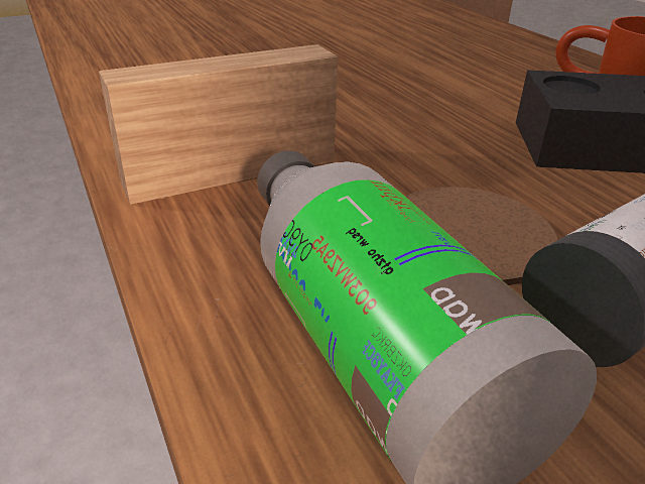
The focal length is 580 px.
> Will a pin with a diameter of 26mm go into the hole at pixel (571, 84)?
Yep
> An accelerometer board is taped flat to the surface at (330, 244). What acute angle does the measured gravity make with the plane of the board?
About 49 deg
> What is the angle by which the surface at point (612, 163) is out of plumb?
About 0 deg
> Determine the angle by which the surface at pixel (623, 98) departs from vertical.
About 90 deg
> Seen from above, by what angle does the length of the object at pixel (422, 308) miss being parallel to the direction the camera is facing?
About 26 deg
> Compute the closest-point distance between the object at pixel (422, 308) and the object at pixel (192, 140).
About 61mm
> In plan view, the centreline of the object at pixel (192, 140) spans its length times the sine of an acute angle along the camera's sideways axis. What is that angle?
About 62 deg
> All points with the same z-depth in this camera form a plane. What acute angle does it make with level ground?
About 56 deg
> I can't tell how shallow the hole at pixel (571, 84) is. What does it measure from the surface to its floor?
About 4mm
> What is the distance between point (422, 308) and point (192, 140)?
About 205mm
